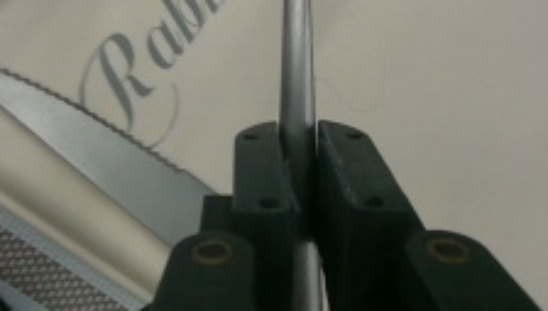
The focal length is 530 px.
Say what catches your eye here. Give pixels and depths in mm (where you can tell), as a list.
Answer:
- fork (297, 20)
- serrated knife (72, 140): 153 mm

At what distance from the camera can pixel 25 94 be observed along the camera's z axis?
5.92 inches

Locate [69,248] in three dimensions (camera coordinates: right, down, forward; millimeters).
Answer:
(-55, 25, 143)

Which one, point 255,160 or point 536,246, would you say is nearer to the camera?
point 255,160

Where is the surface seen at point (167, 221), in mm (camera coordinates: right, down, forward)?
(-32, 19, 158)

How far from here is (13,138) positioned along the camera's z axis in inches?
5.82

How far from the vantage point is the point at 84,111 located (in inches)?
6.11

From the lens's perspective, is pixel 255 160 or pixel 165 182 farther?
pixel 165 182

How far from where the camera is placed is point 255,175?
0.268 feet

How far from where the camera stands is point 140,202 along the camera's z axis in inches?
6.15

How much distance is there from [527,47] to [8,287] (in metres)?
0.203

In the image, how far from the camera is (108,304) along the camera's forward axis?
150 mm

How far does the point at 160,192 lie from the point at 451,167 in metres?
0.103

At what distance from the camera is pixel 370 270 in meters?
0.074

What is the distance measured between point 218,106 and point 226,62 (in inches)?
0.60

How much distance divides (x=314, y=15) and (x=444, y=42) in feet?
0.173

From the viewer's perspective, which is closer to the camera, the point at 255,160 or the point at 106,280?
the point at 255,160

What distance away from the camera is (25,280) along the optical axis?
14.4 centimetres
